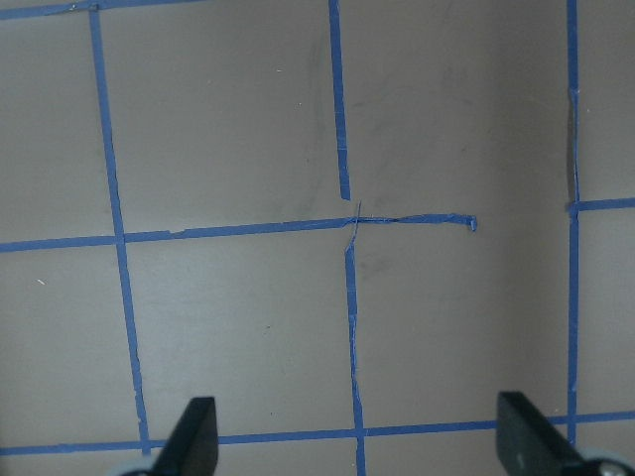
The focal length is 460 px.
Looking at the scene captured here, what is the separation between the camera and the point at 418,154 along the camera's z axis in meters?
0.478

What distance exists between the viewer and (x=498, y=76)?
46.6cm

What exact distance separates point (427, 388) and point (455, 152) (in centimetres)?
25.9

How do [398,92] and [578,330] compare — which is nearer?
[398,92]

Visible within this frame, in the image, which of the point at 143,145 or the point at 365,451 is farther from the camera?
the point at 365,451

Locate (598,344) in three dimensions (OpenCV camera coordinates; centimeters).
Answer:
(30.6, 11.5, 50.2)

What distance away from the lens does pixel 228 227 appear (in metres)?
0.492

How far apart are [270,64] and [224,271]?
8.68 inches

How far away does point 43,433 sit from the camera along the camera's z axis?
52.8 cm

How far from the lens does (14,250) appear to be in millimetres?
499

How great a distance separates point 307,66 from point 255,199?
5.73 inches

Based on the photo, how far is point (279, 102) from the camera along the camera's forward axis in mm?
473

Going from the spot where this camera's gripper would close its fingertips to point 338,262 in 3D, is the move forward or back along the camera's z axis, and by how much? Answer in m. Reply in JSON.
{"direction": "forward", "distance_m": 0.334}

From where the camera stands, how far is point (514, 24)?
45.8 cm

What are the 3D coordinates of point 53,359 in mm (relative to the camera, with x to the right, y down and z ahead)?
(-298, 135, 515)

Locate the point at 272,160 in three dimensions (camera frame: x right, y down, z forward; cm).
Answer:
(-4.9, -8.3, 48.1)

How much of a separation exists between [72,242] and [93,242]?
2.3cm

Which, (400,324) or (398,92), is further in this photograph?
(400,324)

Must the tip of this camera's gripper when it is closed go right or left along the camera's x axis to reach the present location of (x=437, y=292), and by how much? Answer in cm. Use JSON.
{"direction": "right", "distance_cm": 11.5}

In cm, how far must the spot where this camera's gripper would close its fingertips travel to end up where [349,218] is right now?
33.8

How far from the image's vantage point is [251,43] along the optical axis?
18.32 inches

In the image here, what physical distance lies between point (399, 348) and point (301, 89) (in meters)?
0.296

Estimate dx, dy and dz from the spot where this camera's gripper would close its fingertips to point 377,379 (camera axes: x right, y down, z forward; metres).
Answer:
(0.053, 0.098, 0.352)

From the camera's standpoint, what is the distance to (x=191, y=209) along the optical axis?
49.0 centimetres

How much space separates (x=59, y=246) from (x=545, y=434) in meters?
0.511
